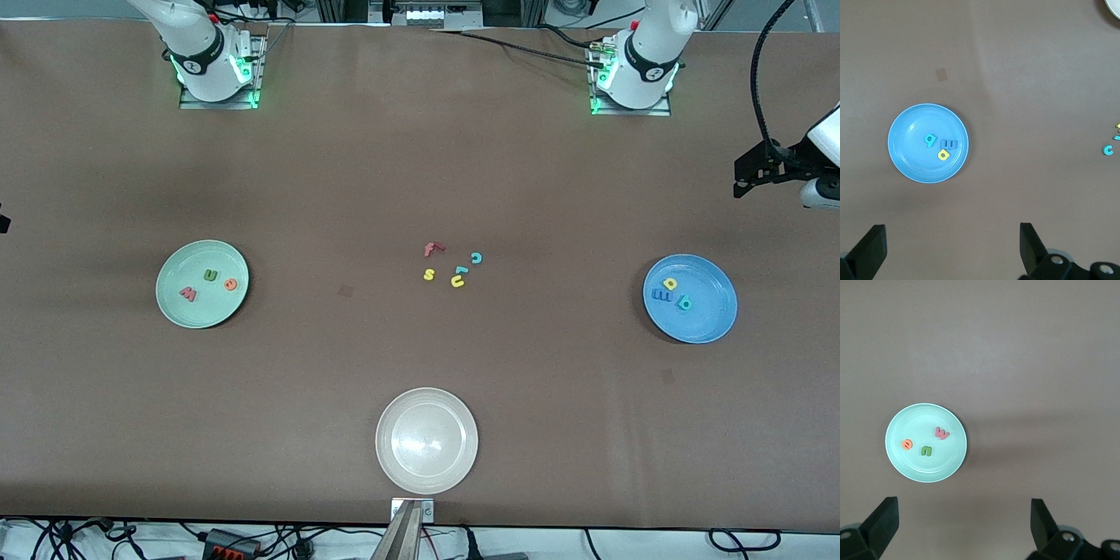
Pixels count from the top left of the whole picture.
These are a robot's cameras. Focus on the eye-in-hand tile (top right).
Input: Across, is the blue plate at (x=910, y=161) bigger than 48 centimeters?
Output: No
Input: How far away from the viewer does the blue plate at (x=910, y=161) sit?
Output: About 57.6 centimeters
